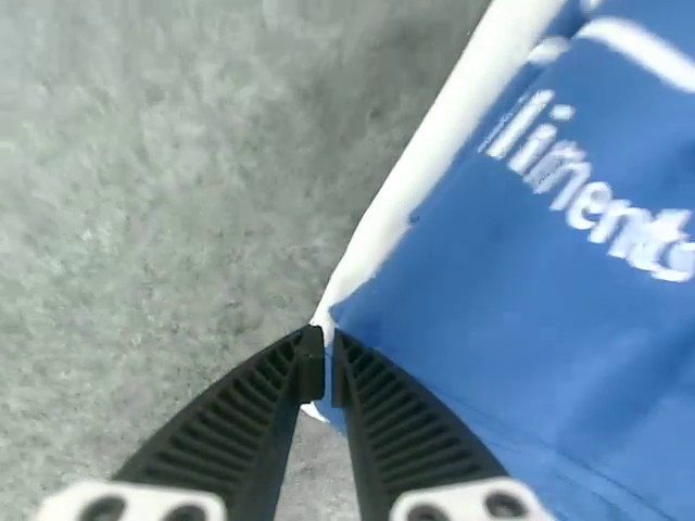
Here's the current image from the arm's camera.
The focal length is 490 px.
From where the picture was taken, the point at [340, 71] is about 14.8cm away.
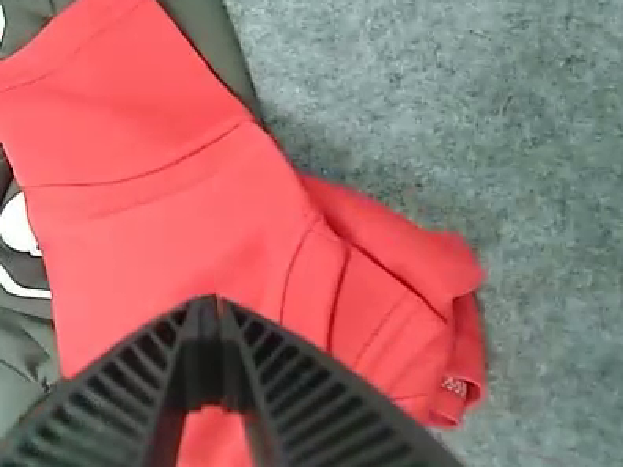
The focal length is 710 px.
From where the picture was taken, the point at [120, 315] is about 24.9cm away.
